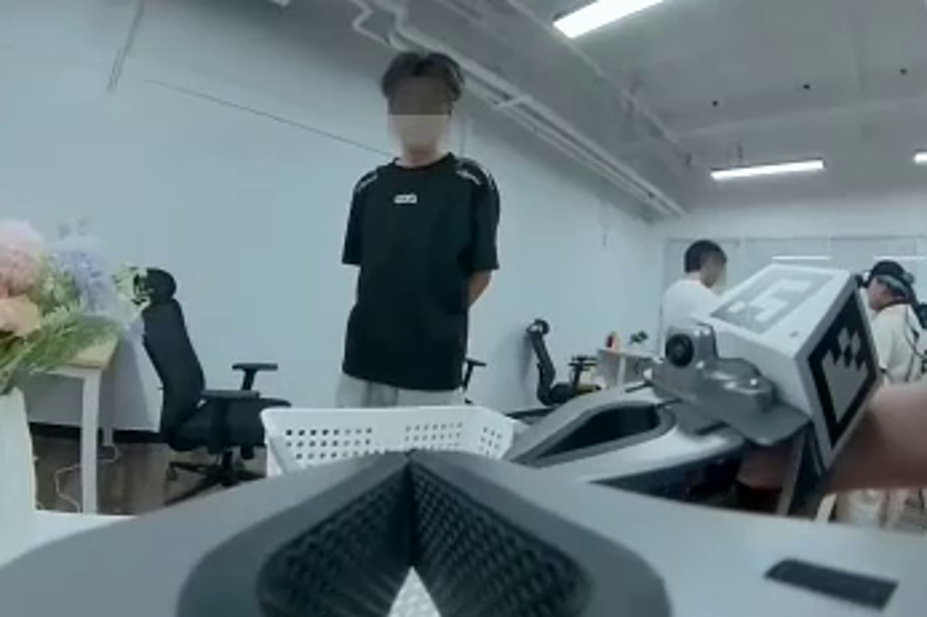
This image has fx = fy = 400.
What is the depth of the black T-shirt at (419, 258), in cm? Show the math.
True span ~ 64.0 cm
Endpoints: (412, 388), (424, 167)
Span in the image = sqrt((424 - 412)**2 + (388 - 167)**2) = 221 px
Depth = focal length * true span / span in the image = 400 * 64.0 / 221 = 115.8 cm
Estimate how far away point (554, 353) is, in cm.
415.8
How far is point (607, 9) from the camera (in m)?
1.959
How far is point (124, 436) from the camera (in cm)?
197.7
